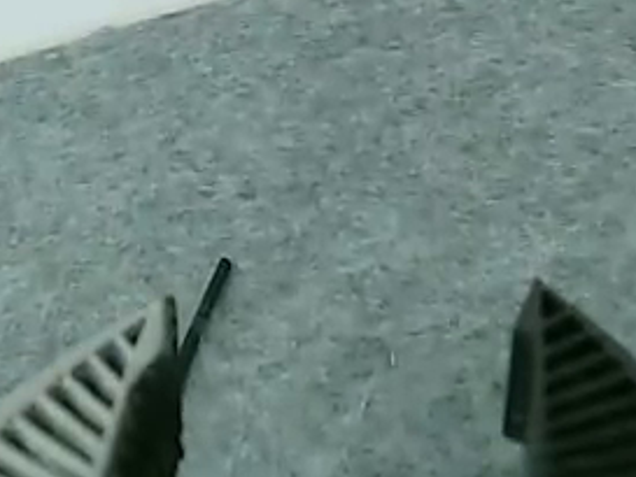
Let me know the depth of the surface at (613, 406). Maybe 10.6 cm.
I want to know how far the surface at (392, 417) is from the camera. It's 26.8 cm away.
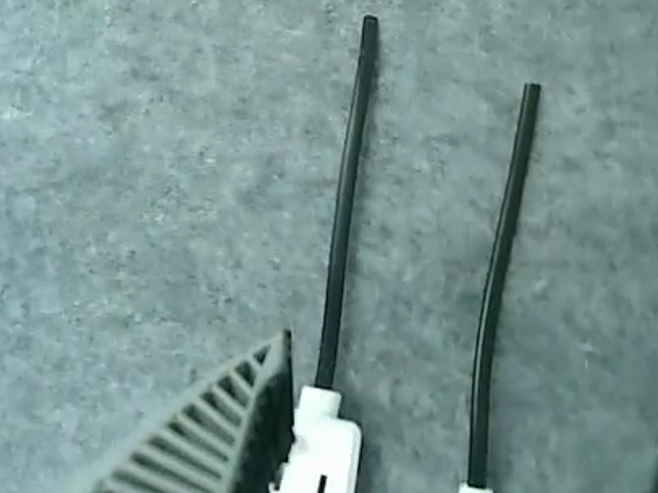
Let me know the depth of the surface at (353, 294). Maybe 23.2 cm.
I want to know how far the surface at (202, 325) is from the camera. It's 23.4 cm away.
